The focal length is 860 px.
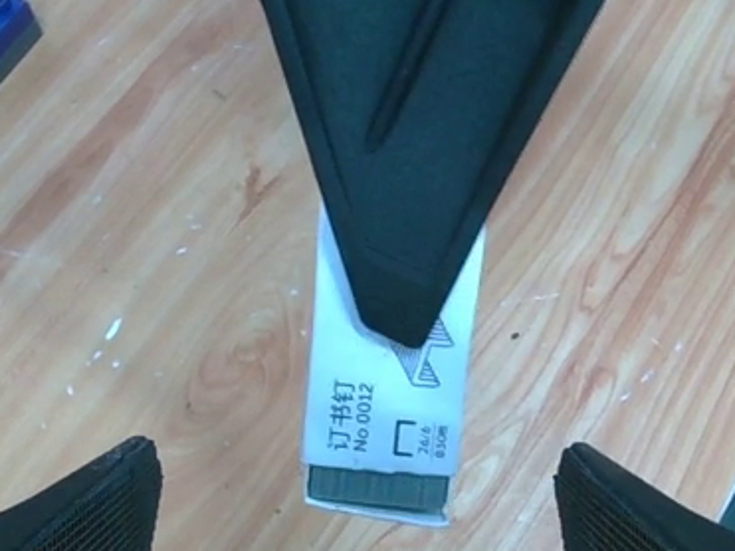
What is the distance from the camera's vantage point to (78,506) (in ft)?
0.347

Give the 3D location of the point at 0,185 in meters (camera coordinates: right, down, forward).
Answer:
(-0.141, -0.034, 0.331)

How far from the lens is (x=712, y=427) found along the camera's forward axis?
0.291 m

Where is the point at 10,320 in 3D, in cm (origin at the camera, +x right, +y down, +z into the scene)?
(-12.9, 1.6, 30.7)

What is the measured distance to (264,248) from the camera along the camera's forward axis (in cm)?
32.0

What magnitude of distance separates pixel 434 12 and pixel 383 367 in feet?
0.205

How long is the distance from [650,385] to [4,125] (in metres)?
0.265

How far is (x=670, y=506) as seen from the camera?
110mm

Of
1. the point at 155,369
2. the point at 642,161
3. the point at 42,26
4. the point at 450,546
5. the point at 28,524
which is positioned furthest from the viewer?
the point at 42,26

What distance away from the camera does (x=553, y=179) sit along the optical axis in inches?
13.12

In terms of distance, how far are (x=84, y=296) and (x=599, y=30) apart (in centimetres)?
23.3

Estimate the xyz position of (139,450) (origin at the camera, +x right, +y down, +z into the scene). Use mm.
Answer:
(-37, 28, 136)

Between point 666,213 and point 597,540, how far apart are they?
229 mm

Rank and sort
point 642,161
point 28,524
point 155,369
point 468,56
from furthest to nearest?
point 642,161 > point 155,369 > point 468,56 > point 28,524

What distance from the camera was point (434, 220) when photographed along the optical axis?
0.154 metres

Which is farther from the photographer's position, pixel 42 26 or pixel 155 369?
pixel 42 26

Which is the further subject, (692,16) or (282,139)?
(692,16)

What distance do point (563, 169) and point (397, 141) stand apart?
0.646ft

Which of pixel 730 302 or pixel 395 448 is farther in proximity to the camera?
pixel 730 302

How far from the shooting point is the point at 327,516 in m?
0.278

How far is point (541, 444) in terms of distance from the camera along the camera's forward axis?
28.9 centimetres

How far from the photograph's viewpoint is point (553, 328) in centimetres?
30.7

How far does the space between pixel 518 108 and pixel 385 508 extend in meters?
0.077
